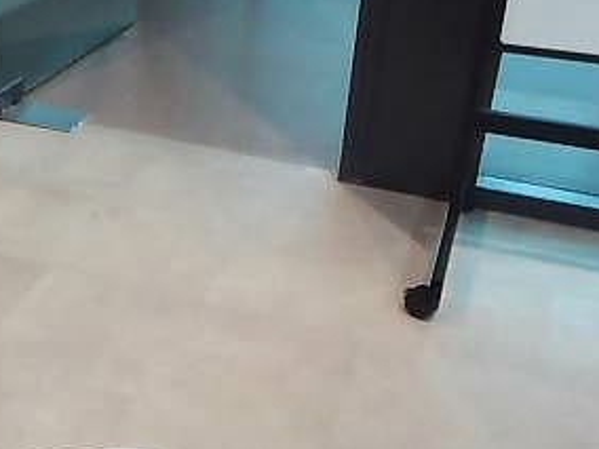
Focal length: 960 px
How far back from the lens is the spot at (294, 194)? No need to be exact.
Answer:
229 centimetres
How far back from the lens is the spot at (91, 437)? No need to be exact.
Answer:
147 centimetres
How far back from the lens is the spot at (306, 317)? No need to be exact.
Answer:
183 centimetres
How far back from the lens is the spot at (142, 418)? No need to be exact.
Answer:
152 centimetres
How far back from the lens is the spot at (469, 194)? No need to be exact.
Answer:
228 centimetres
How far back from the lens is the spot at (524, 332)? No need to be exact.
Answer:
187 centimetres
